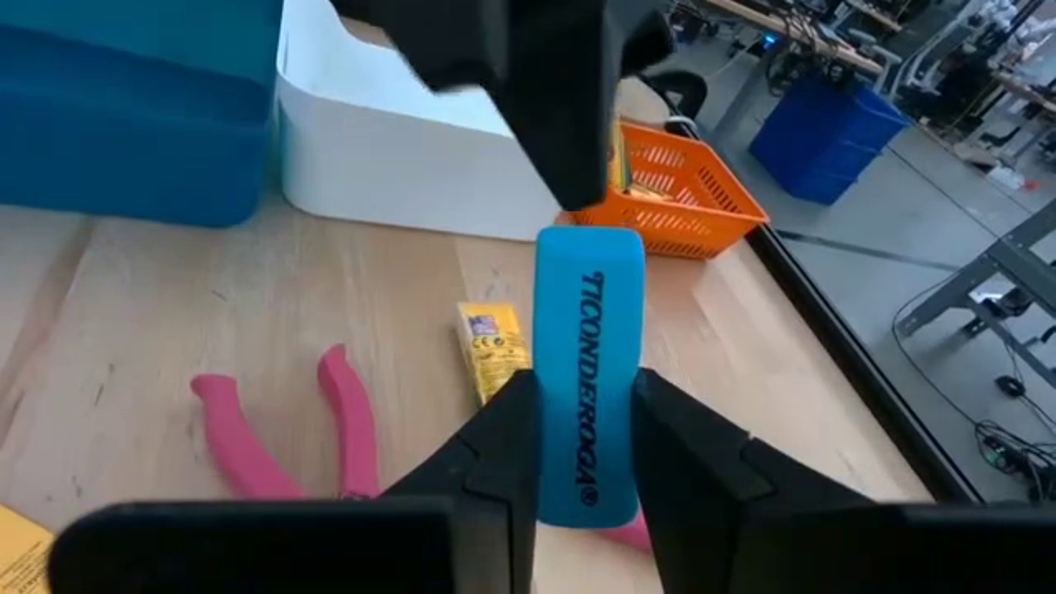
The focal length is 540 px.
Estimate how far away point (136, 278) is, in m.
0.247
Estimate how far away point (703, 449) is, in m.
0.071
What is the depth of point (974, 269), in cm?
222.4
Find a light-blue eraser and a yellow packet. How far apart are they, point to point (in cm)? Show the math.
Light-blue eraser: pixel (589, 372), depth ≈ 10.4 cm
Yellow packet: pixel (492, 350), depth ≈ 27.5 cm
Difference across the image ≈ 3.4 cm
Depth difference = 27.5 - 10.4 = 17.1 cm
Distance = √(difference across the image² + depth difference²) = √(3.4² + 17.1²) = 17.4 cm
